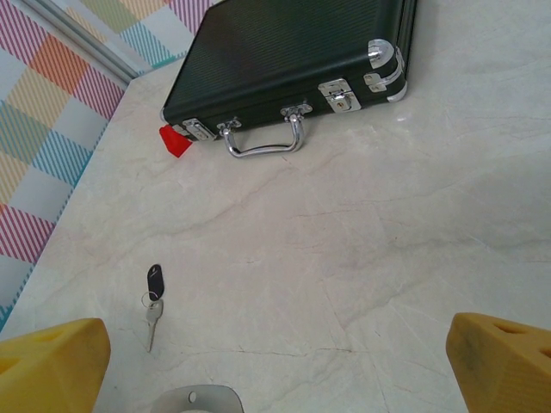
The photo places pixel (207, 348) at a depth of 0.311 m.
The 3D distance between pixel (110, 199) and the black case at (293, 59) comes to 0.396 m.
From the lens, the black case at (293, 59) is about 0.315 m away.
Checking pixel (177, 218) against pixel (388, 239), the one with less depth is pixel (388, 239).
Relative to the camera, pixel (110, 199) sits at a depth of 0.559 m.
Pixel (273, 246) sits 0.319 m from the camera.
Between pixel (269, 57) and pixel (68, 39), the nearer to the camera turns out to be pixel (269, 57).
